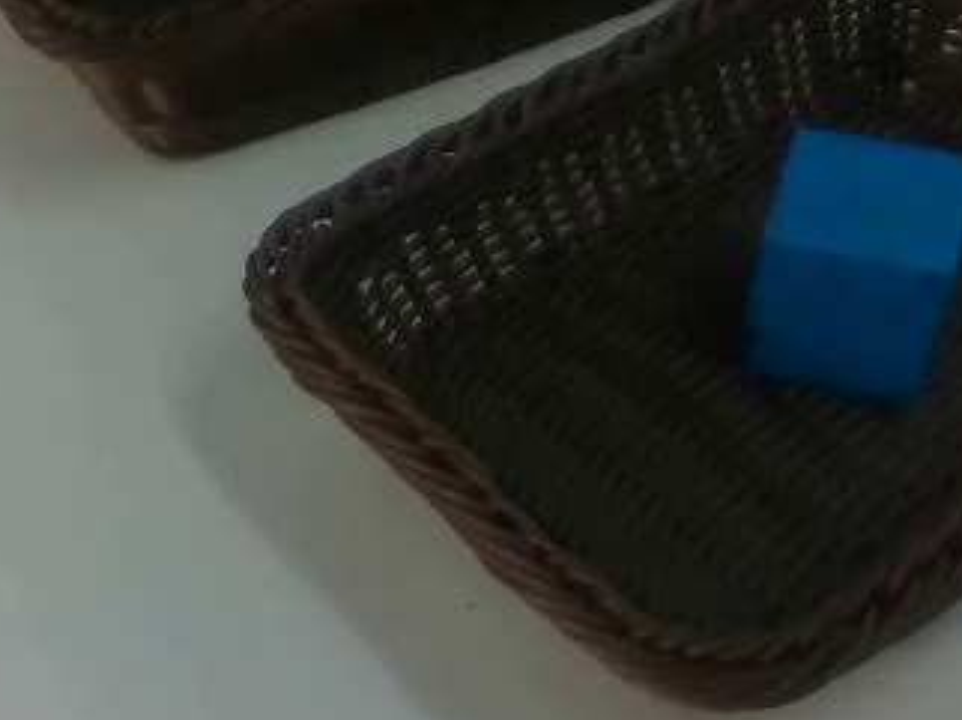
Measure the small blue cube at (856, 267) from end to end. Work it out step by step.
Physical span ≈ 6.9 cm
Endpoints: (830, 390), (884, 142)
Span in the image = √((884 - 830)² + (390 - 142)²) = 254 px
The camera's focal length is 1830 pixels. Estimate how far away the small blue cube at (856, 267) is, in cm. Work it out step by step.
Depth = focal length × physical span / span in the image = 1830 × 6.9 / 254 = 49.7 cm
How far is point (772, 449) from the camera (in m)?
0.502
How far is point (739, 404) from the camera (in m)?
0.513
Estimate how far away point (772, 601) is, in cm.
46.9
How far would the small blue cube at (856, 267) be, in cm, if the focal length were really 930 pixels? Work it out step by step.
Depth = focal length × physical span / span in the image = 930 × 6.9 / 254 = 25.3 cm
